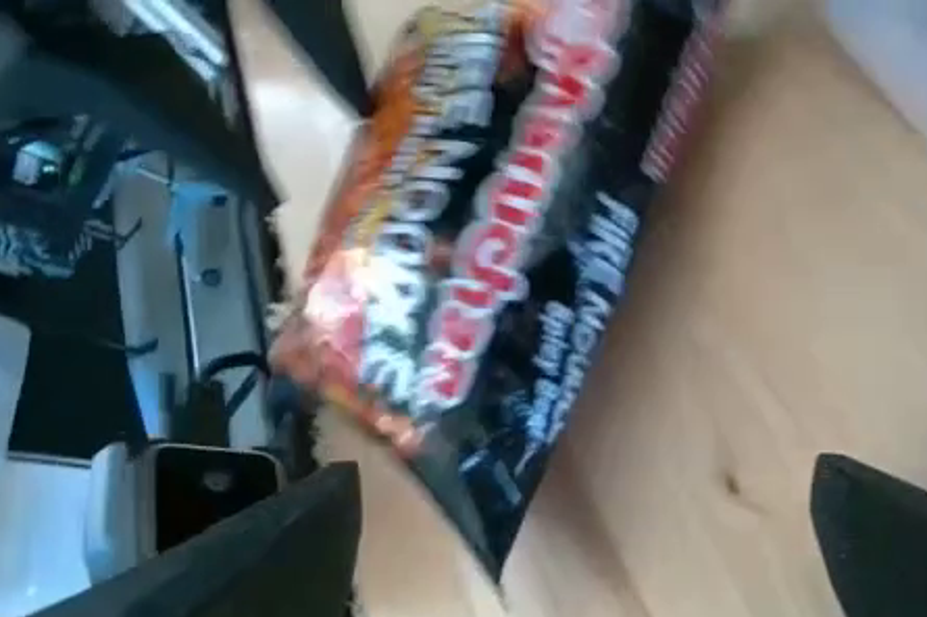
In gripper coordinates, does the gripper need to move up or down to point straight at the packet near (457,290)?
Up.
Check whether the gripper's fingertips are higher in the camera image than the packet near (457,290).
No.
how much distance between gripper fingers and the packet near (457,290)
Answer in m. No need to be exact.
0.06 meters.
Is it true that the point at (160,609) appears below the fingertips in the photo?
Yes.
